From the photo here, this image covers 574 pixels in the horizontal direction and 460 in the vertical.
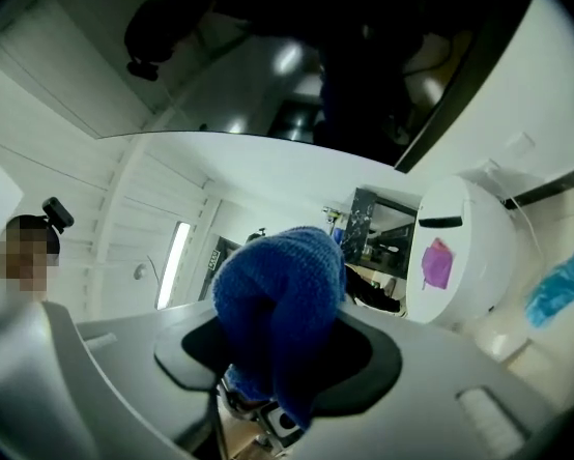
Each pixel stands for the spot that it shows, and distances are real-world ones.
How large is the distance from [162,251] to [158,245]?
0.136 m

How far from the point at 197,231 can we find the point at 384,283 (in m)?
3.000

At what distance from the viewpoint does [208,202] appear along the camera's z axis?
2.626m

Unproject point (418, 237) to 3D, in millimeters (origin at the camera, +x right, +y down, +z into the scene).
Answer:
(730, 49, 738)

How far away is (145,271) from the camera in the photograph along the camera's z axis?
137.3cm

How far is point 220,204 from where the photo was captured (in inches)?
105.86

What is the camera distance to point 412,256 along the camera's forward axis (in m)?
0.749

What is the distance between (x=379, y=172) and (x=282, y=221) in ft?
5.938

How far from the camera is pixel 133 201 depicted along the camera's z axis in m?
1.309

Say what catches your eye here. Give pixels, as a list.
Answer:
- TV screen (361,56)

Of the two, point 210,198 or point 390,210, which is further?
point 210,198

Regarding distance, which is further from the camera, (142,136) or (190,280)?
(190,280)

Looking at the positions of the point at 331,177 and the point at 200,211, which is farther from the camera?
the point at 200,211

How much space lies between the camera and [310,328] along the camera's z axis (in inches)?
2.57

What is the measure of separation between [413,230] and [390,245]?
11.81 inches

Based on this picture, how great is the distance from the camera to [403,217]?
104.6 cm

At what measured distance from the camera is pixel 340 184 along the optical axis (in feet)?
3.748

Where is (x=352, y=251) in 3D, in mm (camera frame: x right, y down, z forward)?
(458, 149, 1051)
